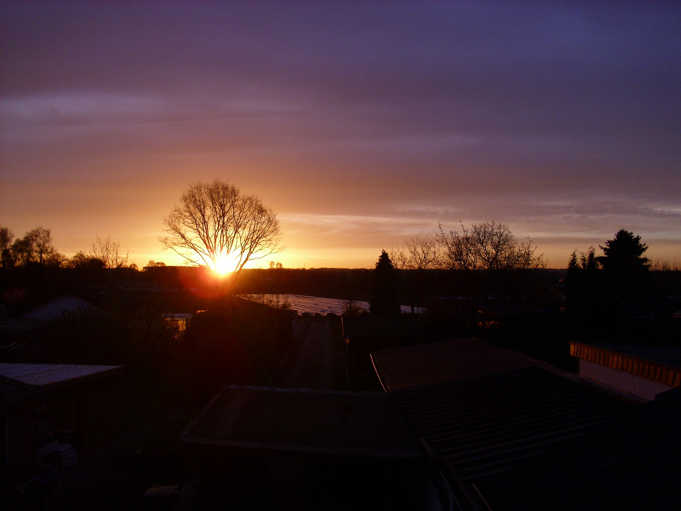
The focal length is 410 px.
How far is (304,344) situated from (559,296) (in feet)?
106

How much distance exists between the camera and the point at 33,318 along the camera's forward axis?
89.9 feet

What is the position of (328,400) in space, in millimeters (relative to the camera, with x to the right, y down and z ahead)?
(-313, 3767, 10633)

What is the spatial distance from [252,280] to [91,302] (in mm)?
20403

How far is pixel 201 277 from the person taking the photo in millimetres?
36000

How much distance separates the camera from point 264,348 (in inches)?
818

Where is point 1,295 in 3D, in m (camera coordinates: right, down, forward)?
(-37.25, 4.39, 44.97)

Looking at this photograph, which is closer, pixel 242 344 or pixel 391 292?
pixel 242 344

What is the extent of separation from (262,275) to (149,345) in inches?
1848

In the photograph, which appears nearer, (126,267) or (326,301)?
(126,267)

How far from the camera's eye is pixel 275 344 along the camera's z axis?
23.4m

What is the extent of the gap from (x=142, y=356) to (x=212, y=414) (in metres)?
12.8

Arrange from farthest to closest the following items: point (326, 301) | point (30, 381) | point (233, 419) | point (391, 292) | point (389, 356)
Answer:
point (326, 301)
point (391, 292)
point (389, 356)
point (30, 381)
point (233, 419)

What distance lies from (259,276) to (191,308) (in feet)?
99.2

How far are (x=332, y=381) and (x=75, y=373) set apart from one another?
1197 cm

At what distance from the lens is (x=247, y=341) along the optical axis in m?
19.5

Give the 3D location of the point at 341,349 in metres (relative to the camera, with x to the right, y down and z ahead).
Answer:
(0.06, 7.39, 32.19)

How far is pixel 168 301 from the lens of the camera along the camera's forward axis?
3312 centimetres

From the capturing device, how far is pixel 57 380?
39.6 feet

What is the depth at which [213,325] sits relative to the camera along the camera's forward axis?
22.5 m

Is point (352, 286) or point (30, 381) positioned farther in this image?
point (352, 286)

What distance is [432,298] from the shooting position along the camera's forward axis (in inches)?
1256

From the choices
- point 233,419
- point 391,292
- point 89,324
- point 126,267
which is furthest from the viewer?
point 126,267
